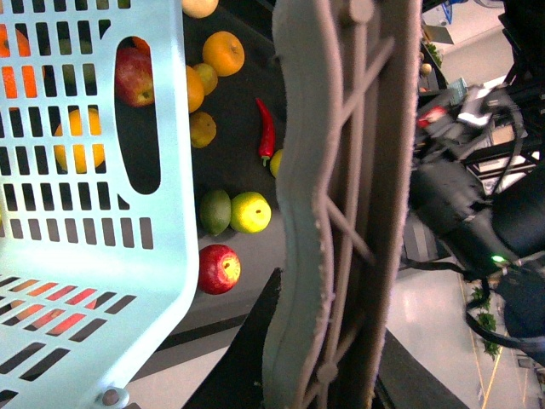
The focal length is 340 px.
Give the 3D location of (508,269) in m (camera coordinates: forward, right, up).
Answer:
(0.265, 0.186, -0.048)

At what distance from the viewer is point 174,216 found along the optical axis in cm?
22.9

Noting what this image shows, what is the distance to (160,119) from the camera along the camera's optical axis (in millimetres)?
215

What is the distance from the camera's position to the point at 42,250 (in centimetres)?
25.0

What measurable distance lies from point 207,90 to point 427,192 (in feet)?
1.433

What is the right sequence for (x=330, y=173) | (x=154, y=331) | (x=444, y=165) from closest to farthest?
(x=330, y=173) → (x=154, y=331) → (x=444, y=165)

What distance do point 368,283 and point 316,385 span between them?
0.070 feet

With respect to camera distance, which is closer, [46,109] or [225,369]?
[225,369]

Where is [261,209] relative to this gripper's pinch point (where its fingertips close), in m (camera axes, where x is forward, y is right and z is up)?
(0.486, -0.027, 0.020)

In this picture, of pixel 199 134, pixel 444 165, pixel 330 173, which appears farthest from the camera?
pixel 199 134

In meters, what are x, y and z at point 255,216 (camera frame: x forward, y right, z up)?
(0.575, -0.029, -0.014)

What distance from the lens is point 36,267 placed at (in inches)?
9.76

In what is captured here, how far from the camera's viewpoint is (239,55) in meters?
0.633

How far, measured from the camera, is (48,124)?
0.235 meters

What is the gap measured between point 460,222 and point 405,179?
0.789 feet

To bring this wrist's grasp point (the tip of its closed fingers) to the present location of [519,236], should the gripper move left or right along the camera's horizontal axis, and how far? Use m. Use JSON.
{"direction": "right", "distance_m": 0.180}

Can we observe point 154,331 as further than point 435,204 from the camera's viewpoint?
No

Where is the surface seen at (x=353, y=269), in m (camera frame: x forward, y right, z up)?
(0.068, 0.016, -0.012)

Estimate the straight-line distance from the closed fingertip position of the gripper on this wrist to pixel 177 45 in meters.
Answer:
0.166

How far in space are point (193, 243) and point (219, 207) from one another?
1.029 feet

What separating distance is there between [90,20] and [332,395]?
0.819 feet

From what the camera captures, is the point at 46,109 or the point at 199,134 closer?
the point at 46,109

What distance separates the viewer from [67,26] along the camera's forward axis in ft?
0.737

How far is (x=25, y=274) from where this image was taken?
24.4cm

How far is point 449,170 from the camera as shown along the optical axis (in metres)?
0.266

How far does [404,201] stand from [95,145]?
0.767 feet

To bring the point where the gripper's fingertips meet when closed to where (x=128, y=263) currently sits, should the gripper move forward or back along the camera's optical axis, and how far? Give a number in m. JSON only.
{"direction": "forward", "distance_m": 0.138}
